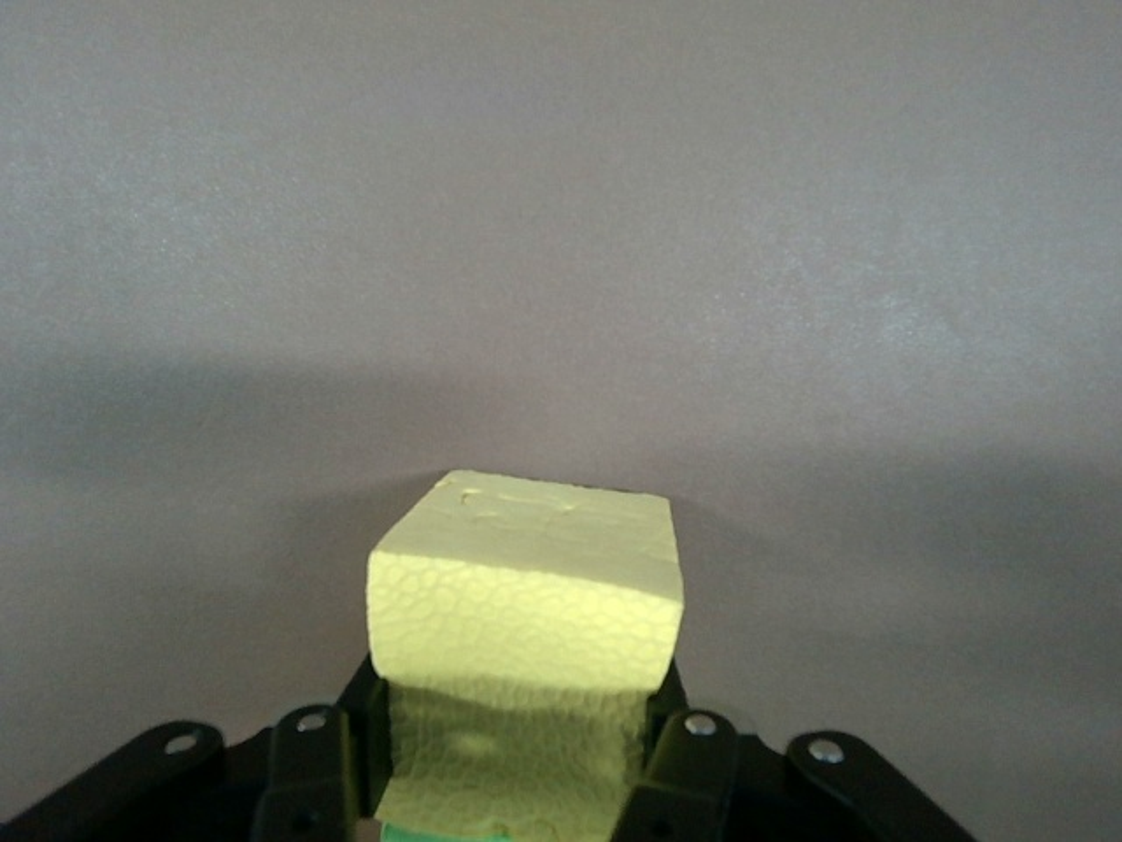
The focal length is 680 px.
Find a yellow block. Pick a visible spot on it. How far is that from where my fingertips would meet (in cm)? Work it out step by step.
Where the fingertips would meet: at (523, 685), depth ≈ 16.4 cm
Yellow block: at (523, 597), depth ≈ 12.2 cm
Ahead = object depth - fingertip depth = 12.2 - 16.4 = -4.2 cm
Right of the fingertips ≈ 0.3 cm
Down from the fingertips ≈ -3.2 cm
Total distance = √(ahead² + right² + down²) = √((-4.2)² + 0.3² + (-3.2)²) = 5.3 cm
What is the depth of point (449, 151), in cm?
17.7
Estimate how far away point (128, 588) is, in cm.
18.7
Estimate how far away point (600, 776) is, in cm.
12.8
